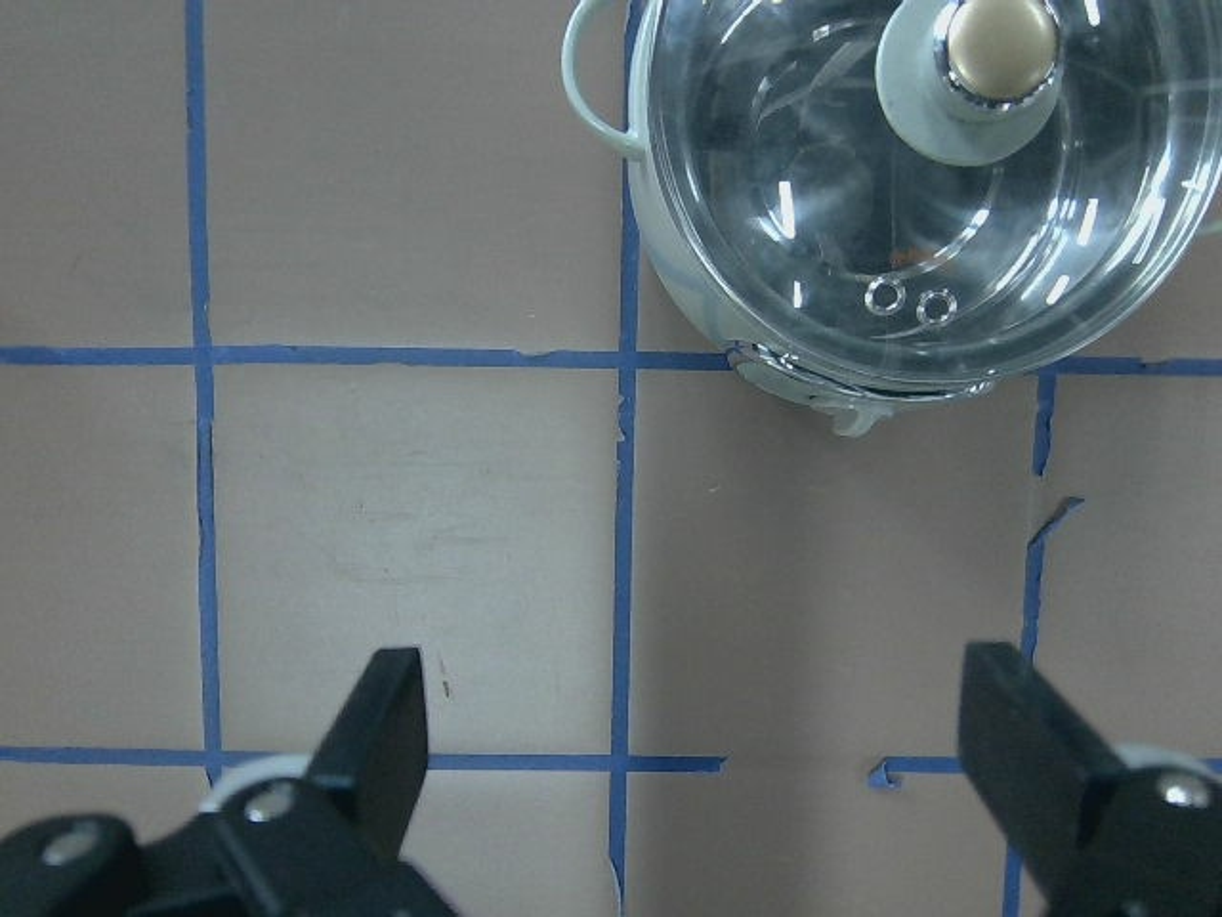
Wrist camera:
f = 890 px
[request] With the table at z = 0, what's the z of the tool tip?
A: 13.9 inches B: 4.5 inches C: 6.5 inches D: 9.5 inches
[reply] A
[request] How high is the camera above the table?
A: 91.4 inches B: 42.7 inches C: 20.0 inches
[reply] C
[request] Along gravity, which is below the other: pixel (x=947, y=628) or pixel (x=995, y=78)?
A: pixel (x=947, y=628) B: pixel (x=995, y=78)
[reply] A
